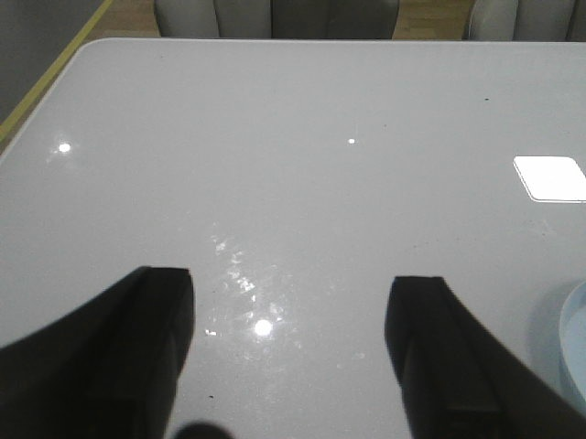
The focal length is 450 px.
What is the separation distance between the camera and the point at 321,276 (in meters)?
0.422

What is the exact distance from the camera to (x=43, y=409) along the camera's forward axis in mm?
66

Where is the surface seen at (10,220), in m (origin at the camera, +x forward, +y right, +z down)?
(0.475, -0.297, 0.023)

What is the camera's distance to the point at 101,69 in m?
0.699

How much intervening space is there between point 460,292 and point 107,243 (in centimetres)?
34.2

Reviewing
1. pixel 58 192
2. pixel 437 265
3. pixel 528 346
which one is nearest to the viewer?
pixel 528 346

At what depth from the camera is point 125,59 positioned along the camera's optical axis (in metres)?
0.722

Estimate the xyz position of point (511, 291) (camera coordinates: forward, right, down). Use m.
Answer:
(0.408, 0.196, 0.083)

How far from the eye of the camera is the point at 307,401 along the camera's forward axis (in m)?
0.341

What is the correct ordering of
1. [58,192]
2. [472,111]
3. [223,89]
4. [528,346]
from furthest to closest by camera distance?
[223,89] > [472,111] > [58,192] > [528,346]

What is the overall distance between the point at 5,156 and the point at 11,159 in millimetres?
11

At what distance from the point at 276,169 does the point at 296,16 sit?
595 millimetres

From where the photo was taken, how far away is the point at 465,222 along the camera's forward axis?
18.46 inches

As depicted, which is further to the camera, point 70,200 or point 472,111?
point 472,111

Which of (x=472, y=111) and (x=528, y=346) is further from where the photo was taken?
(x=472, y=111)

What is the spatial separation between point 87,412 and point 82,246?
415mm

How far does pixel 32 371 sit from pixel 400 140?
1.772 ft

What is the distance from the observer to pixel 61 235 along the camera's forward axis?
0.461 metres

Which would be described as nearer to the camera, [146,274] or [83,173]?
[146,274]

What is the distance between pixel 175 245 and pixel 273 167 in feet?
0.499

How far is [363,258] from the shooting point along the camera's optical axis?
1.432ft

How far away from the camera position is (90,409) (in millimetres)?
74

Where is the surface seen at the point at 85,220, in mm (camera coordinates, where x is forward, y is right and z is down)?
(475, -219, 23)
